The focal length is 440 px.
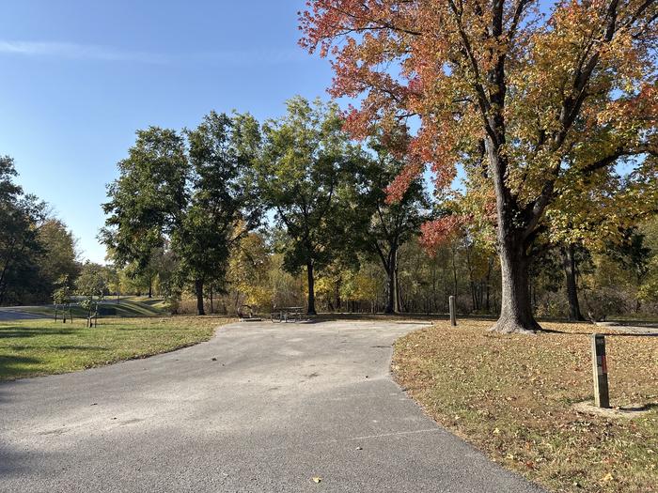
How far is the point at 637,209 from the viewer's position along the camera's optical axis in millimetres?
11773

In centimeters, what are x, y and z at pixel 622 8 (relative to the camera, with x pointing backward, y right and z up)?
(-1249, 843, 683)

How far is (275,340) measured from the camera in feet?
45.8

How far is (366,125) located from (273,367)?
1064 centimetres

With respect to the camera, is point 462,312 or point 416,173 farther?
point 462,312

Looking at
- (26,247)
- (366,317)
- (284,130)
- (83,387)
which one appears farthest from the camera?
(26,247)

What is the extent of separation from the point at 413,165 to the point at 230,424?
14.0 metres

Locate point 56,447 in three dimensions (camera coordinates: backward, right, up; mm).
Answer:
(-4562, -2853, -2109)

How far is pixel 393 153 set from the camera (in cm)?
1908

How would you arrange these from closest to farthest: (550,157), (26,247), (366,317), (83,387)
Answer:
(83,387), (550,157), (366,317), (26,247)

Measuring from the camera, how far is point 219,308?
46250 mm

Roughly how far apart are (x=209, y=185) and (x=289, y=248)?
703 centimetres

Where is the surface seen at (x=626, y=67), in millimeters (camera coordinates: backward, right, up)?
(-11164, 7633, 4606)

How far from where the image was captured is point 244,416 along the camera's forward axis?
5.66 meters

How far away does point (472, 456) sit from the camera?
13.6 feet

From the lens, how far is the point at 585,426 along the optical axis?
4.82m

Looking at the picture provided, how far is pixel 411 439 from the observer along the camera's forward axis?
15.3 feet

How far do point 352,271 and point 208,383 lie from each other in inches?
1068

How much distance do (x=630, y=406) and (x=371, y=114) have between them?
13.4m

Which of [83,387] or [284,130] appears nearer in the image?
[83,387]

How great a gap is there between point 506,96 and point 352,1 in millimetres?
5989

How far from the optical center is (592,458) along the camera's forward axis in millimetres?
3957

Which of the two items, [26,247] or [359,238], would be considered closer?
[359,238]
